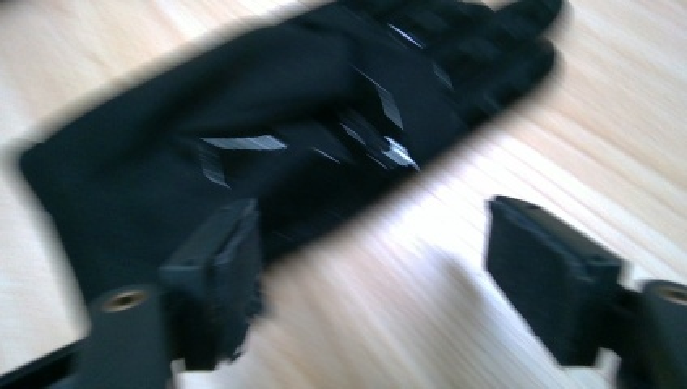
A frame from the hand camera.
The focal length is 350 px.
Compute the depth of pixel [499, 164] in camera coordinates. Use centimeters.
Roughly 13.4 centimeters
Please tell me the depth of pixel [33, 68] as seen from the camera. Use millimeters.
Roughly 164 millimeters
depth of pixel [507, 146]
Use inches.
Roughly 5.4 inches
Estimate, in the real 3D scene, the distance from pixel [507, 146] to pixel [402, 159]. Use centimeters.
Roughly 4.4 centimeters
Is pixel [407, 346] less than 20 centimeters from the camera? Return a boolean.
True
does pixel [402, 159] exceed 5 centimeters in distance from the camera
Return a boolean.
True
